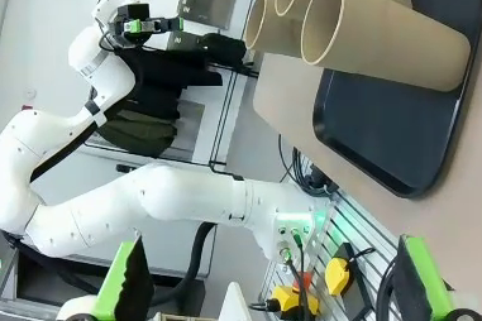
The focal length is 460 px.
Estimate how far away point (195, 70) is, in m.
3.99
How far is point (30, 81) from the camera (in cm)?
407.2
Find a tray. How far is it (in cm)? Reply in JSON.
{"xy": [391, 128], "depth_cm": 55.4}
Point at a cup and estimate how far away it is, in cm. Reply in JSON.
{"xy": [357, 30], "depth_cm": 38.2}
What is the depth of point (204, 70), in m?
4.04
